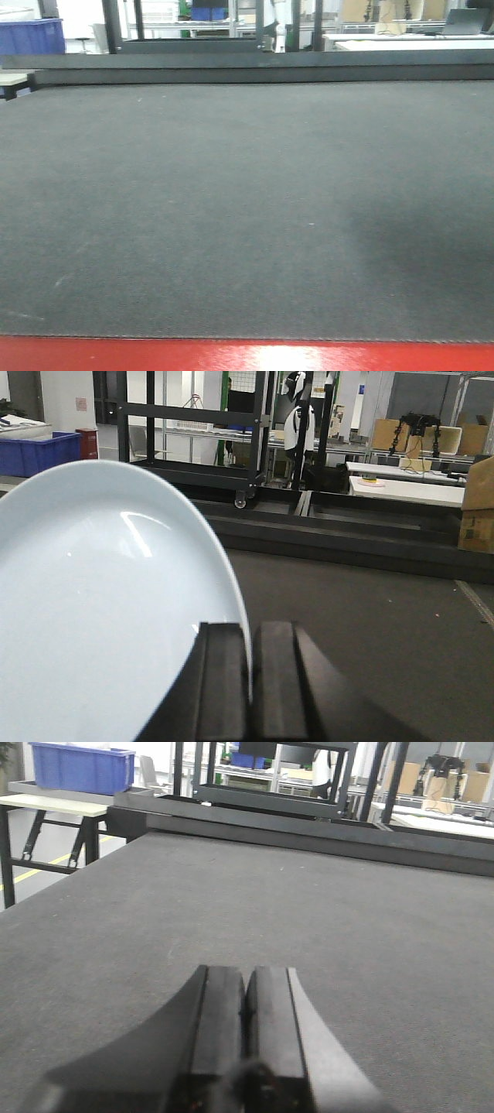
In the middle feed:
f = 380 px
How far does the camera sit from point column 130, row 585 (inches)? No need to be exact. 7 inches
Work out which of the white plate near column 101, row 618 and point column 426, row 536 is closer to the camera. the white plate near column 101, row 618
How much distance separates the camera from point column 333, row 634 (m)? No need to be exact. 0.71 meters
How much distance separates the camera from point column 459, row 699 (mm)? 563 millimeters
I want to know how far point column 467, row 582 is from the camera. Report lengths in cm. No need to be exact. 95 centimeters
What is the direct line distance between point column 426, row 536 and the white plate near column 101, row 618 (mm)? 1147 millimeters
